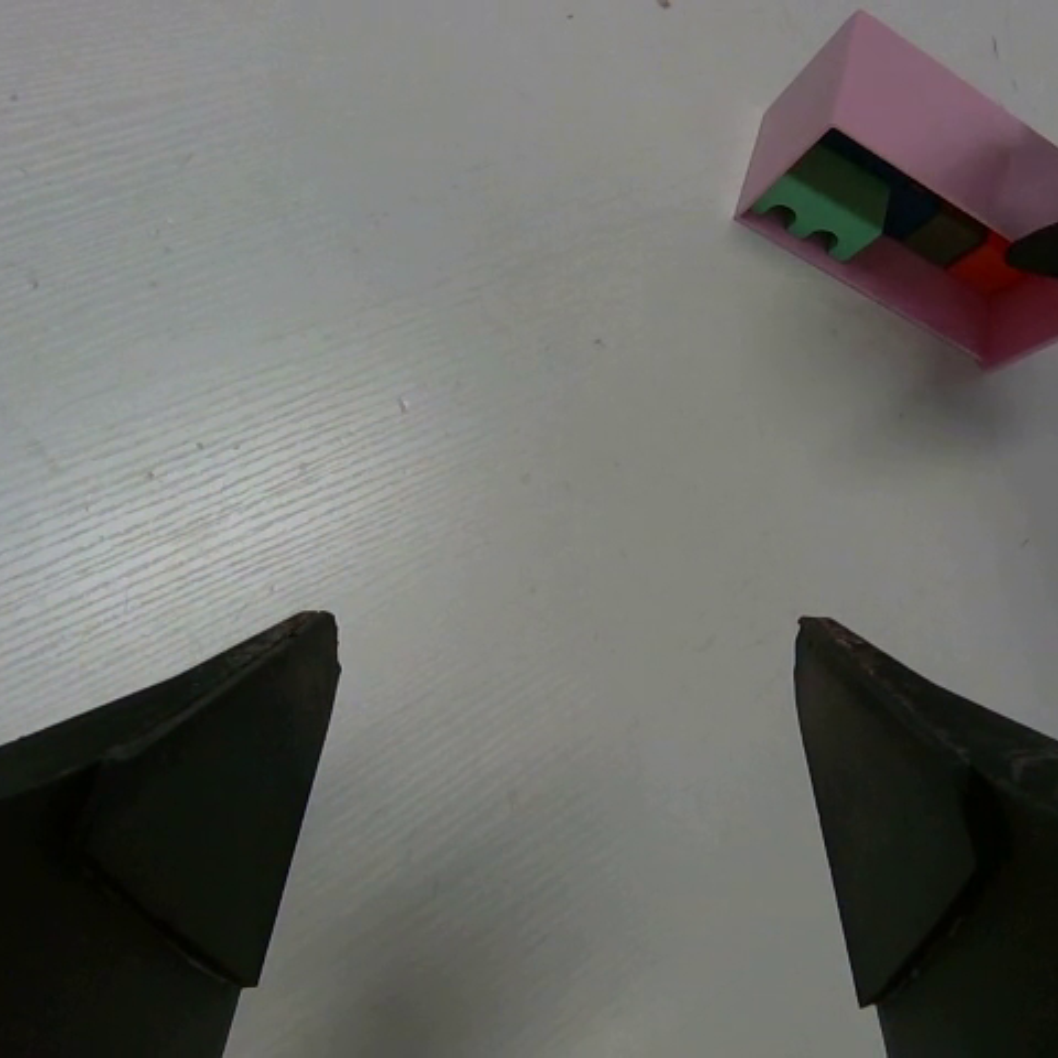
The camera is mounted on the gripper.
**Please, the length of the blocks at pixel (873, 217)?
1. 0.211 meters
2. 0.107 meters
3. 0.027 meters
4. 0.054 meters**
4

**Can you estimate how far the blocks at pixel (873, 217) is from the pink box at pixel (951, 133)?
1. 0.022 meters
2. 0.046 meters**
2

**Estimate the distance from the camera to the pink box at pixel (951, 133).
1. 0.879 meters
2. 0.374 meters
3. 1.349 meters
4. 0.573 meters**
2

